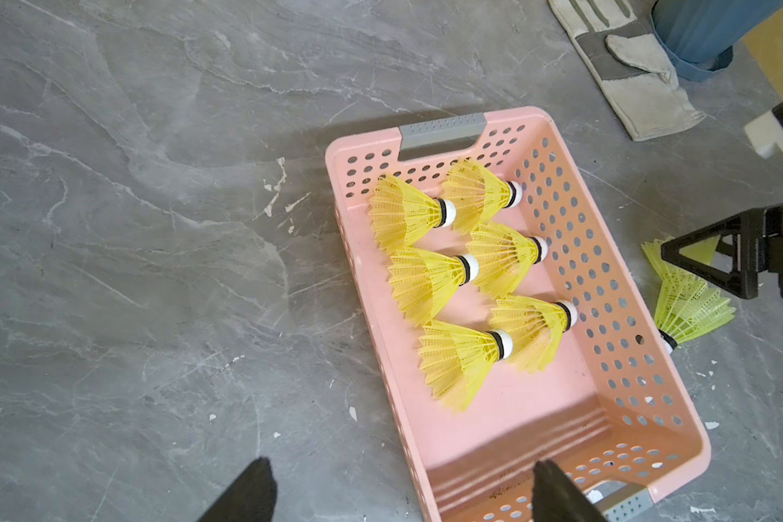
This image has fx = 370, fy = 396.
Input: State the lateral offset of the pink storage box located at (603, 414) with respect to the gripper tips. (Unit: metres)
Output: Should be 0.193 metres to the right.
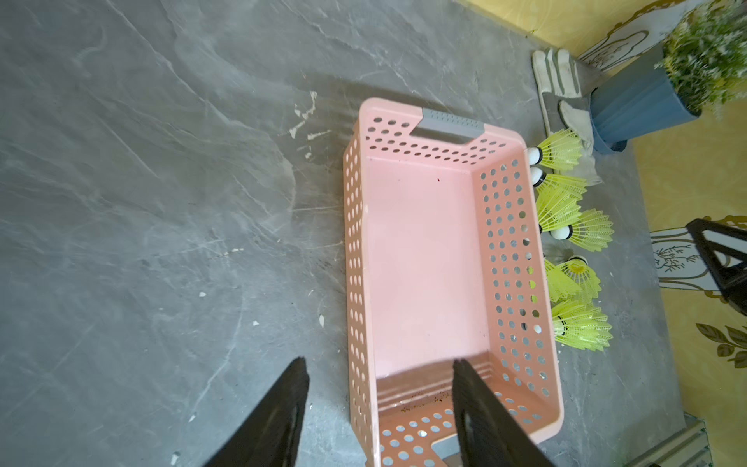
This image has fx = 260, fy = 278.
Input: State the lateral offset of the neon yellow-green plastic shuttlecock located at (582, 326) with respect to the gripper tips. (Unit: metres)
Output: Should be 0.276 metres to the right.
